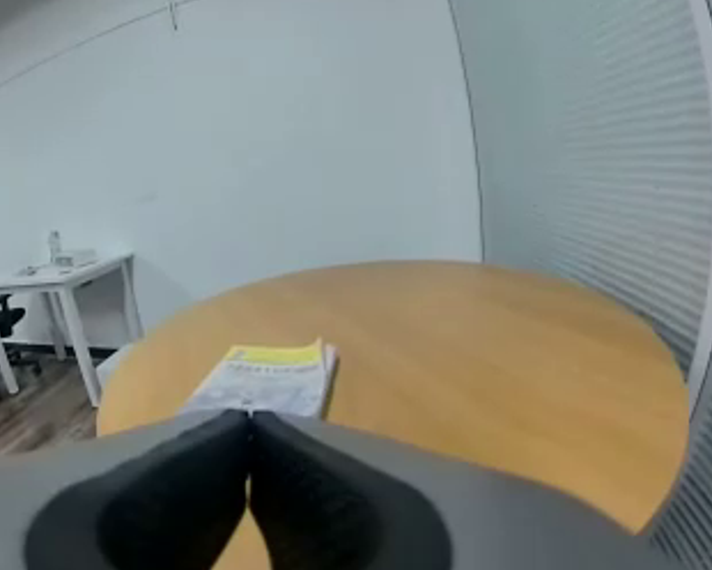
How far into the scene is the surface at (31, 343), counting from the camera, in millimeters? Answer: 2042 mm or so.
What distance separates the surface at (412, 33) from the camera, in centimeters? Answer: 156.6 cm.
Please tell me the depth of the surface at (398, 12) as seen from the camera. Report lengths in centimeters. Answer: It's 153.4 cm away.
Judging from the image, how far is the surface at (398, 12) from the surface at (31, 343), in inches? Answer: I get 139.4 in.
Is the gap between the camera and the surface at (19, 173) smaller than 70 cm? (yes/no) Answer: no
